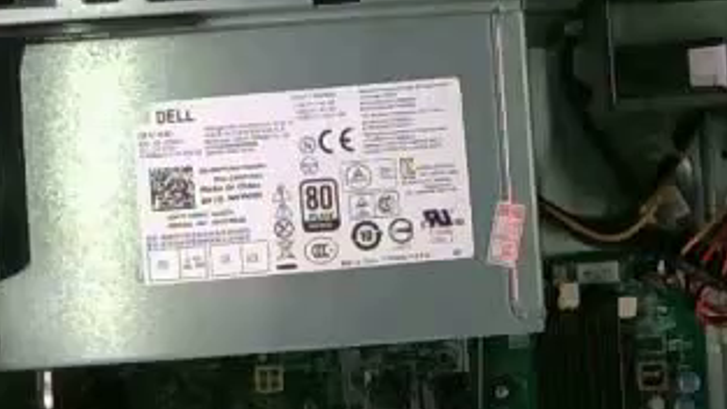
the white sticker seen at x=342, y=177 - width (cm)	4.2
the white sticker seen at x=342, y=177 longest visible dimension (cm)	7.6
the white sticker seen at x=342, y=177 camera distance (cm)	21.5
